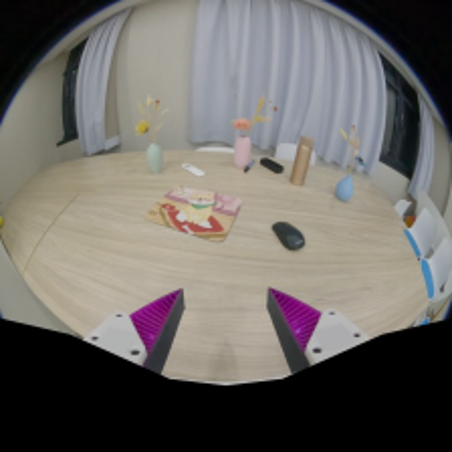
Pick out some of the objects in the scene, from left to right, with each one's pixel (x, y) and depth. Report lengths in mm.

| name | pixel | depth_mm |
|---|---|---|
| green vase | [154, 156] | 633 |
| colorful cartoon mouse pad | [190, 210] | 521 |
| white remote control | [190, 168] | 727 |
| pink vase | [243, 146] | 694 |
| white chair | [285, 150] | 1214 |
| black computer mouse | [291, 237] | 429 |
| brown cylindrical bottle | [305, 146] | 584 |
| blue vase | [344, 190] | 605 |

